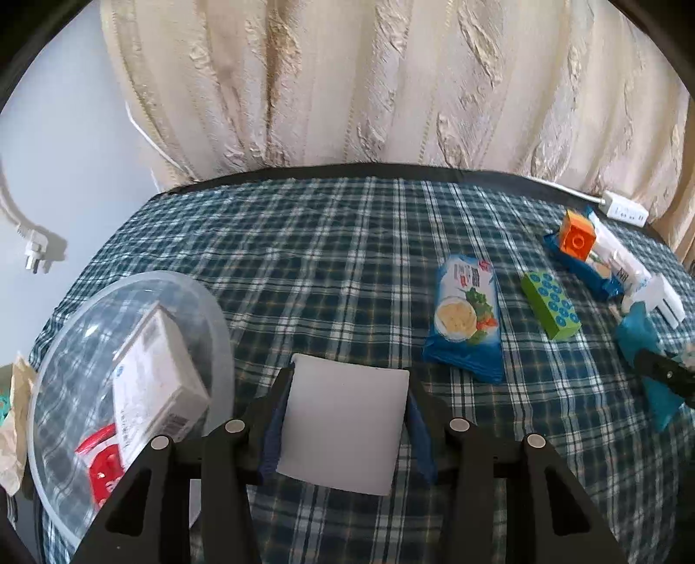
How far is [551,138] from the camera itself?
271 millimetres

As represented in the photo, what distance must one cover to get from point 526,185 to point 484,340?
35.8 cm

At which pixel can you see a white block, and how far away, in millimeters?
[343,425], 88 millimeters

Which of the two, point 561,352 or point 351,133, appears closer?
point 561,352

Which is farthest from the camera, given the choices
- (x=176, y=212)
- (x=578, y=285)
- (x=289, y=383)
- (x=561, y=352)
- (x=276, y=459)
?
(x=176, y=212)

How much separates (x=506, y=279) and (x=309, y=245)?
179 mm

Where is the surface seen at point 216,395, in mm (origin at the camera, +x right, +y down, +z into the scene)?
(-64, 44, 112)

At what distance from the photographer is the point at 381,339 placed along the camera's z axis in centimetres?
16.8

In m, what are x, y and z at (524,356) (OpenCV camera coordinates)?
(0.117, 0.035, 0.150)

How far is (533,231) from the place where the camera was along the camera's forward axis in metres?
0.25

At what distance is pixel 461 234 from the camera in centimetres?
24.4

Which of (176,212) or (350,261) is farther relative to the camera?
(176,212)

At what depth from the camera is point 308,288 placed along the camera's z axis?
20.3 centimetres

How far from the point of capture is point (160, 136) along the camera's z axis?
0.30m

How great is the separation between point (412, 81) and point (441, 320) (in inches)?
13.28

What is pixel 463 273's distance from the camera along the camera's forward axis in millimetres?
175

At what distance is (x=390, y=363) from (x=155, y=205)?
0.48 meters

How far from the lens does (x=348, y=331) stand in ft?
0.57
